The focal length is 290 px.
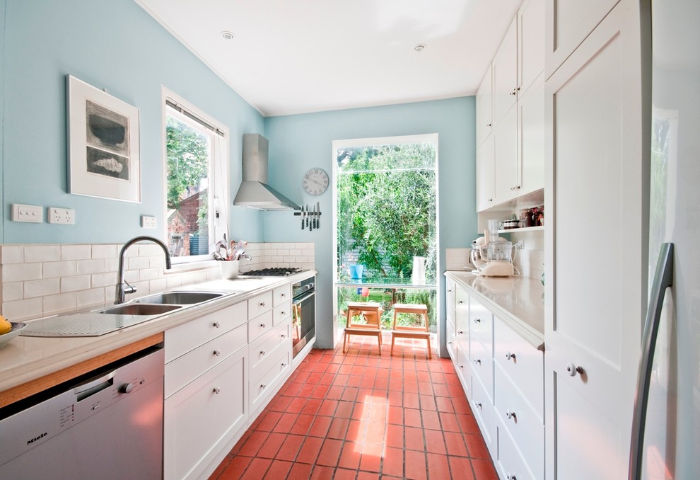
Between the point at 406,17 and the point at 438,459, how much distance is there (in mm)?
2834

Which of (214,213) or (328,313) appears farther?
(328,313)

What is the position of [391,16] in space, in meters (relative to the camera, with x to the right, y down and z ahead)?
(0.28, -1.53, 1.99)

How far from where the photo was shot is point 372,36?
86.0 inches

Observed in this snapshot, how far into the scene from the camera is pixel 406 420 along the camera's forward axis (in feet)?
6.73

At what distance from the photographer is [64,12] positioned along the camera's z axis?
1437 millimetres

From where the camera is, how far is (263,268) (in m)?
3.43

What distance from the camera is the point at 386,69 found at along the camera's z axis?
2.62 meters

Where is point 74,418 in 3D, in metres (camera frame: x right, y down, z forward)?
(-0.84, 0.54, 0.89)

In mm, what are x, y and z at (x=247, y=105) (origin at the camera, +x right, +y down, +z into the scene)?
(-1129, -1478, 3186)

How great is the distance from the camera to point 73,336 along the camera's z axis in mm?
1035

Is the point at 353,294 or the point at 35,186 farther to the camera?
the point at 353,294

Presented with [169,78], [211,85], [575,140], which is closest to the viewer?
[575,140]

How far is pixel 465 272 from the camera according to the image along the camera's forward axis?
9.84 ft

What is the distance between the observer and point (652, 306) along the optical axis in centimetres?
49

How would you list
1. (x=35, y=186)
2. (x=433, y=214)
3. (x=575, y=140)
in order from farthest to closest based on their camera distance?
(x=433, y=214)
(x=35, y=186)
(x=575, y=140)

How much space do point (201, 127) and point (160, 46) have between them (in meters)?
0.65

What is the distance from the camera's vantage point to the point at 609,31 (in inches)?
26.9

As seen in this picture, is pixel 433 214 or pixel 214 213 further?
pixel 433 214

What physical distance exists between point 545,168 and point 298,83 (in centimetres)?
254

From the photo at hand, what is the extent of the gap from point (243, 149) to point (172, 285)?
65.7 inches

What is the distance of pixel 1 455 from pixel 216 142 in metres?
2.57

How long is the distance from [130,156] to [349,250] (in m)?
2.27
